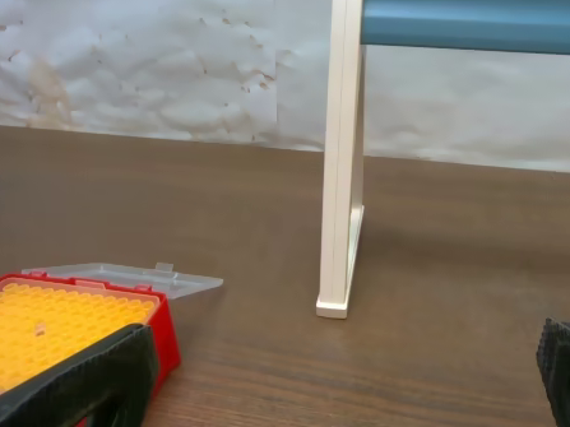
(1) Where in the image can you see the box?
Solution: (52, 325)
